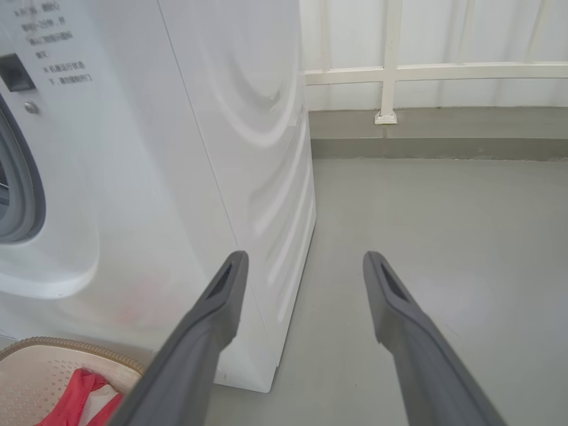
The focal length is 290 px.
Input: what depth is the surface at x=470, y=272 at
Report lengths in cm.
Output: About 59.9 cm
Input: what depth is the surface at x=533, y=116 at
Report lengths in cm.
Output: About 99.1 cm
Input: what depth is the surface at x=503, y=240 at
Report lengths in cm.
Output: About 65.6 cm
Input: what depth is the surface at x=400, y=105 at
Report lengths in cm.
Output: About 120.8 cm
